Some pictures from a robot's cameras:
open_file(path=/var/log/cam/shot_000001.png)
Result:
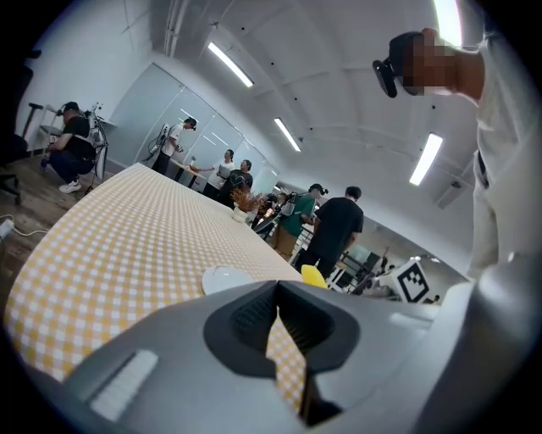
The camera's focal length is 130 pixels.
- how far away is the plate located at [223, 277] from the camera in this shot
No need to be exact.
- 0.3m
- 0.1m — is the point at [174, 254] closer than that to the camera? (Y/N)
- N
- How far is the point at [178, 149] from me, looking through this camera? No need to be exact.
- 2.1m
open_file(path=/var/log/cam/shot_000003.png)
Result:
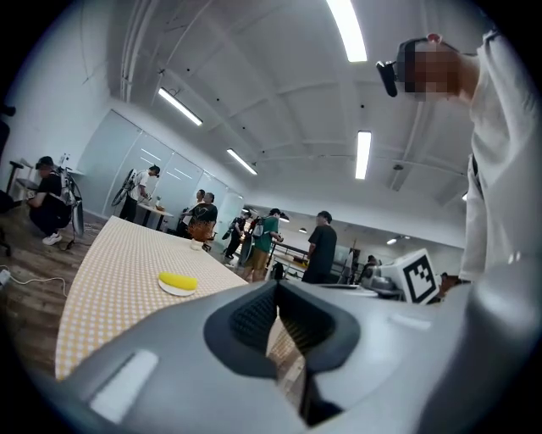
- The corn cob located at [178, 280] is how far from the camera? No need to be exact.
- 0.4m
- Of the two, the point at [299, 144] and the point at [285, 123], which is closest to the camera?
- the point at [285, 123]
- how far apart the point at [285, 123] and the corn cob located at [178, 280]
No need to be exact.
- 3.3m
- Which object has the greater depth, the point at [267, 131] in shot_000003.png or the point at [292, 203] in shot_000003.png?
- the point at [292, 203] in shot_000003.png
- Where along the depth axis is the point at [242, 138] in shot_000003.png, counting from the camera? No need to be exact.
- 3.4m
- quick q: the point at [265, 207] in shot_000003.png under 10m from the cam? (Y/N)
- Y
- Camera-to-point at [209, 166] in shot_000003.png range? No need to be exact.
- 3.8m
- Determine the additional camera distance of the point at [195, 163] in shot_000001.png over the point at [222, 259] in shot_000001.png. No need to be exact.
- 2.5m
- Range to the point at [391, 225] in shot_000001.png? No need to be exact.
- 2.6m
